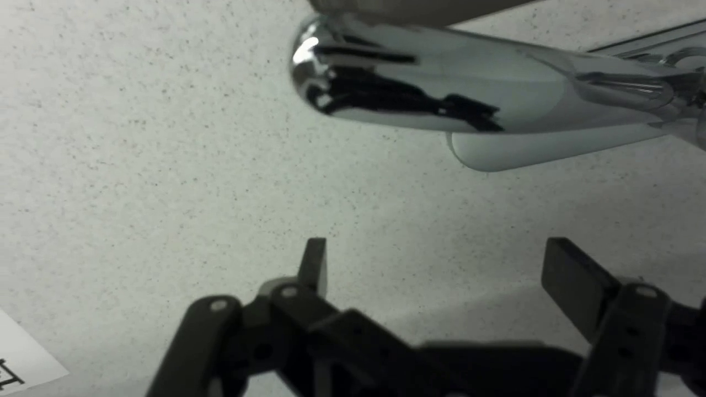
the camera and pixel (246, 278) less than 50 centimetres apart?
yes
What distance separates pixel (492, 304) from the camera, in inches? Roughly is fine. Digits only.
13
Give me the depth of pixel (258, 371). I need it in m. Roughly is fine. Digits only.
0.12
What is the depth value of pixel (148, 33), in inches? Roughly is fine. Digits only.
9
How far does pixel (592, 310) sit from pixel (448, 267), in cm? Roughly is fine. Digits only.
19
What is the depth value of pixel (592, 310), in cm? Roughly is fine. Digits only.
13
